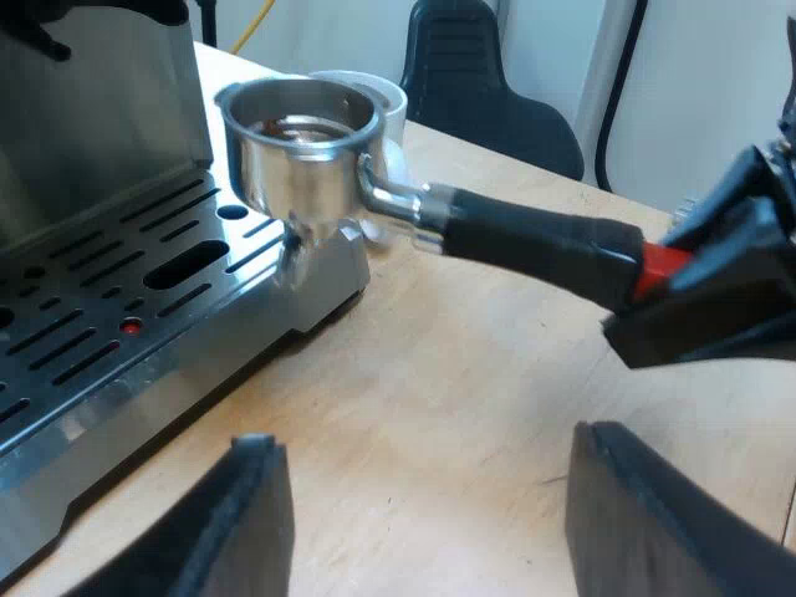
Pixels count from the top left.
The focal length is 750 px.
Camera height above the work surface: 30.4 centimetres
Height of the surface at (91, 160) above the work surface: 8.8 centimetres
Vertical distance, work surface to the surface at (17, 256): 5.7 centimetres
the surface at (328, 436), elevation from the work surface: 0.0 centimetres
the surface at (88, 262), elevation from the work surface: 5.6 centimetres
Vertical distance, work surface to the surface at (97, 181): 7.4 centimetres
